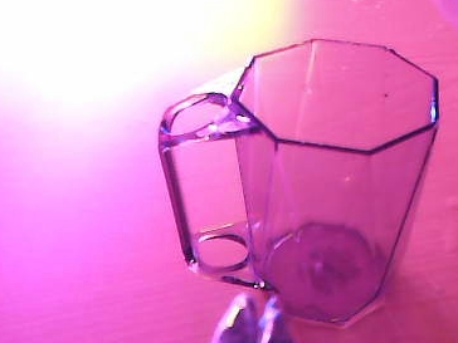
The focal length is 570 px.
1. Can you confirm the mug located at (336, 166) lies to the right of the end effector?
1) No 2) Yes
2)
2. How much reach is still needed along the approach axis to get level with the mug located at (336, 166)?
1) 0.181 metres 2) 0.127 metres 3) 0.089 metres
3)
